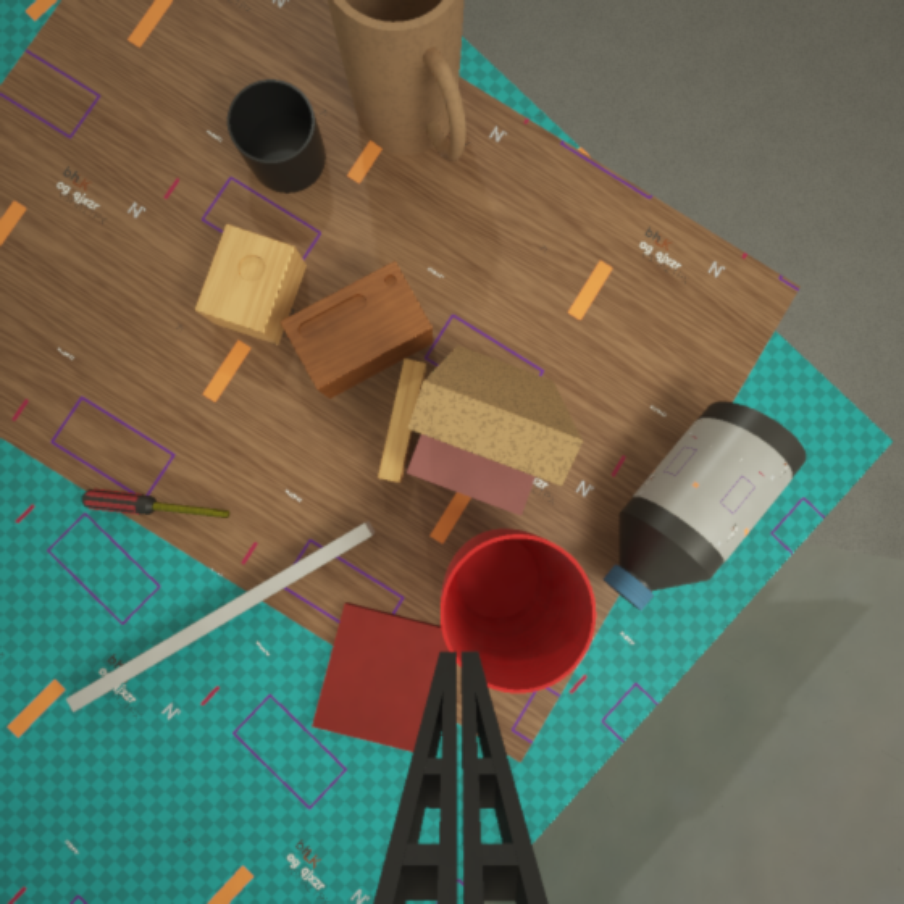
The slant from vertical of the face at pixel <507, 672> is 2°.
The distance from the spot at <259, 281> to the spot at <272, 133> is 0.12 metres.
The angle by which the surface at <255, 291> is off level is 0°.
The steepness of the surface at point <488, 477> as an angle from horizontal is 0°.
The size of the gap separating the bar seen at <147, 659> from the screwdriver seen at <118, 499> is 0.05 metres.
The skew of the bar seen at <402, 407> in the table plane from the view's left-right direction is 78°.
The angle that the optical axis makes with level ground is 87°.
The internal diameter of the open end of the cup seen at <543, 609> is 0.08 metres.
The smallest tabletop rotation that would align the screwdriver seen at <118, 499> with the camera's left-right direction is 7°.
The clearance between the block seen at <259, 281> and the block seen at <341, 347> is 0.01 metres.
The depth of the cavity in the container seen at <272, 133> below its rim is 0.03 metres.
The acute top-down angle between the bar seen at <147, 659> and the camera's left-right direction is 30°.
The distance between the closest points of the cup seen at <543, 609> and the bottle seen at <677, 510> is 0.03 metres.
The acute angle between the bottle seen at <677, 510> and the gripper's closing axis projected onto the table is 49°.
